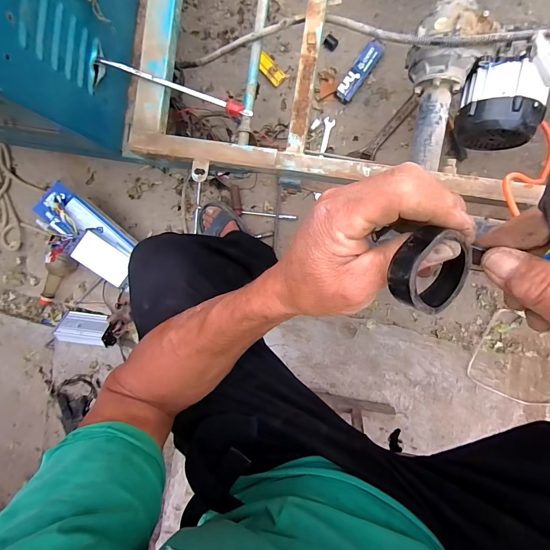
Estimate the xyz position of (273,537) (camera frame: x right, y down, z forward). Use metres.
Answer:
(-0.001, 0.250, 0.307)

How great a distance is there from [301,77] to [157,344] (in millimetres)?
475

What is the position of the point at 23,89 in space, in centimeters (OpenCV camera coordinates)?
(-34.3, -25.4, 44.0)

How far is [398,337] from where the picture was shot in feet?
2.82

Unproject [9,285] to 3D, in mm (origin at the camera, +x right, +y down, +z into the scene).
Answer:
(-865, 33, 1048)

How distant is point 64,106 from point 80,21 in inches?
5.01

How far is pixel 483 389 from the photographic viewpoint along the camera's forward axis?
0.82m

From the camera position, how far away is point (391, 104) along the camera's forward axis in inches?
33.55

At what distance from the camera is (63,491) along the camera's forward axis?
0.22 m

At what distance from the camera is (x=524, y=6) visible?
777 millimetres

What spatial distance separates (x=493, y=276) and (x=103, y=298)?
39.87 inches

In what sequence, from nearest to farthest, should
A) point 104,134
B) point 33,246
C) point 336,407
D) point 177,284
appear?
point 177,284 → point 104,134 → point 336,407 → point 33,246

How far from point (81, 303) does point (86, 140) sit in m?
0.57

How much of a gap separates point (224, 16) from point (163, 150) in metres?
0.58

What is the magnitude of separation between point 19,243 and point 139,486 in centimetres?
108.9

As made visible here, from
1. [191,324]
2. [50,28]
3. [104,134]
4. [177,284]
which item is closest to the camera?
[191,324]

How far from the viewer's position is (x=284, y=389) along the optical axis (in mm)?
418

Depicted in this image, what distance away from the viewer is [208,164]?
56.1 centimetres

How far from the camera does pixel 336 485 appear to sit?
0.36 m

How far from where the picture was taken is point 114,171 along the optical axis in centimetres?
95.6

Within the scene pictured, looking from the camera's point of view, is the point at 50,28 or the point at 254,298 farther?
the point at 50,28

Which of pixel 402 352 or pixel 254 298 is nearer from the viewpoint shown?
pixel 254 298

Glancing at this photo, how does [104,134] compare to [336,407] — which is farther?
[336,407]
